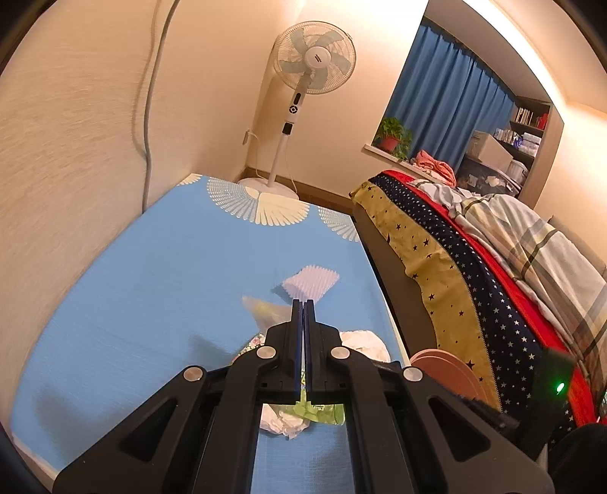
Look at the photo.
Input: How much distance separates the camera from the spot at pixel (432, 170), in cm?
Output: approximately 165.3 cm
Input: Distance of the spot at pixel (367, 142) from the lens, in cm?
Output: approximately 147.2 cm
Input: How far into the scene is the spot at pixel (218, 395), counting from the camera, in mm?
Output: approximately 64 mm
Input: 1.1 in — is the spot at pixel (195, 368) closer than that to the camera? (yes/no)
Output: no
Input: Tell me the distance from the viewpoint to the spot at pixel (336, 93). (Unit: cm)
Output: approximately 126.2 cm
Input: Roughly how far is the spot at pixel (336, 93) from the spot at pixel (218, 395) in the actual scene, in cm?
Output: approximately 160.8 cm
